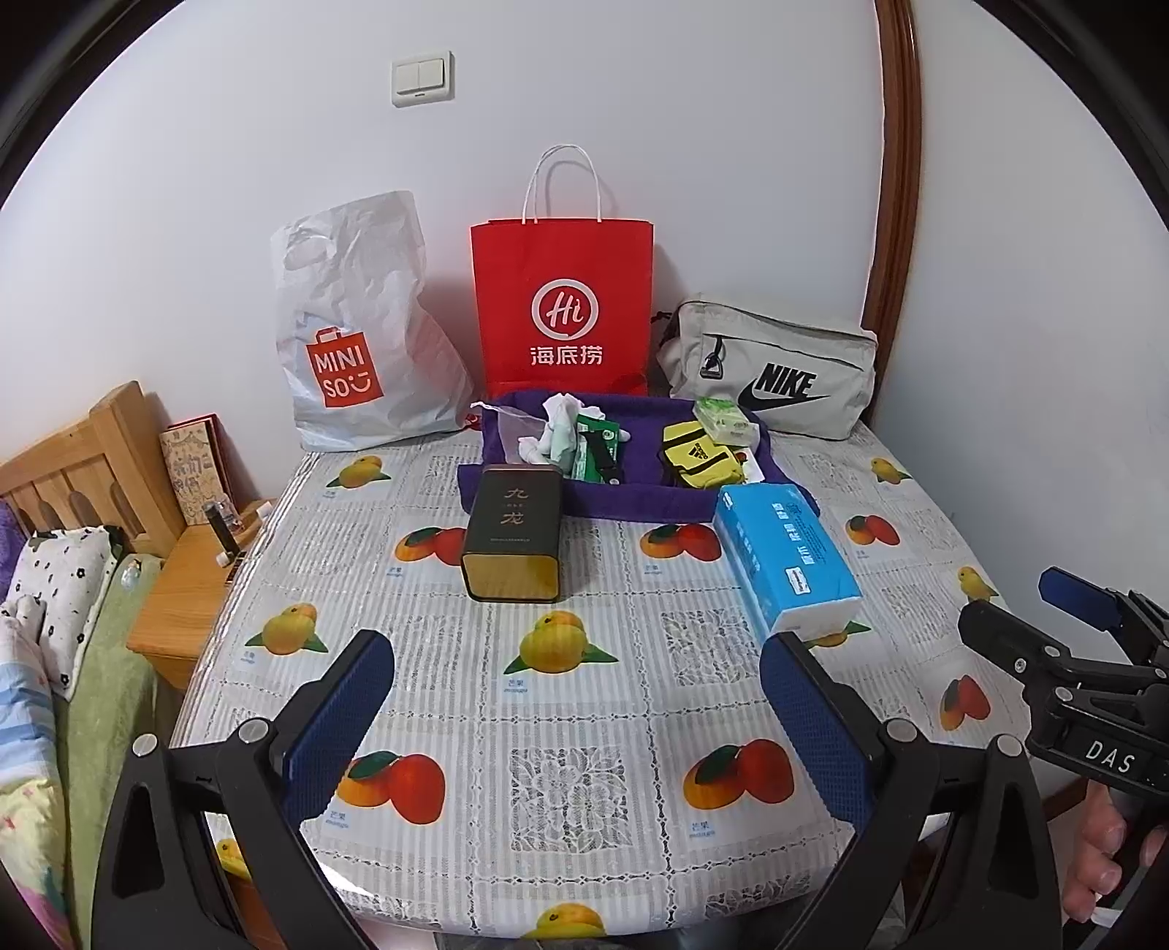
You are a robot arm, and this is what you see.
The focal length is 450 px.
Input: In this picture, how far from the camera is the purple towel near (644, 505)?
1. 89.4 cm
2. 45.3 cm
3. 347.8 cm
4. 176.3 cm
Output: 2.
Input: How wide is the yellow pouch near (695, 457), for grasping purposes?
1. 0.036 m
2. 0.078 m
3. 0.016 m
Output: 2.
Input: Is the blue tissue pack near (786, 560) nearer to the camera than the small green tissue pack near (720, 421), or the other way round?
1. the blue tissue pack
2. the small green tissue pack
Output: 1.
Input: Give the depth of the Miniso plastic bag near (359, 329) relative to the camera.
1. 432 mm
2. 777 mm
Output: 1.
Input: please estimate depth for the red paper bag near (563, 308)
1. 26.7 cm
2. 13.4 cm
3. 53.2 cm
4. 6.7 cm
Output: 3.
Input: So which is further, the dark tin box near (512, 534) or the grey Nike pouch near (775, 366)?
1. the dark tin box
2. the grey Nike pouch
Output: 2.
